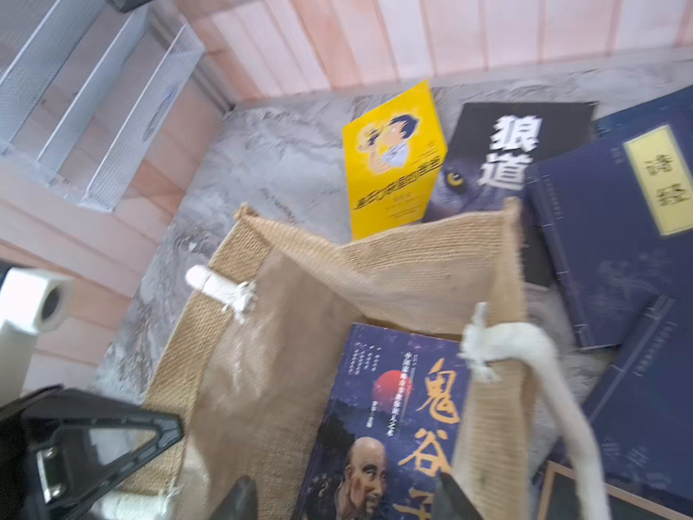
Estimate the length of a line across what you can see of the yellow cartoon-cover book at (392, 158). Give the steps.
Physical size: about 14.5 cm
Edge pixels: (346, 172), (445, 144)
Size in the image = sqrt((445 - 346)^2 + (172 - 144)^2) = 103 px
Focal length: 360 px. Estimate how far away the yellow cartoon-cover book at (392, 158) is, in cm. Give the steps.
Distance from the camera = focal length * physical size / size in the image = 360 * 14.5 / 103 = 50.7 cm
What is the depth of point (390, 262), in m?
0.205
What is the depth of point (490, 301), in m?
0.162
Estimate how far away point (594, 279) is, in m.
0.334
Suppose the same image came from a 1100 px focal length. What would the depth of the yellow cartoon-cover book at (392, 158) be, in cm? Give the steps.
Distance from the camera = focal length * physical size / size in the image = 1100 * 14.5 / 103 = 154.9 cm
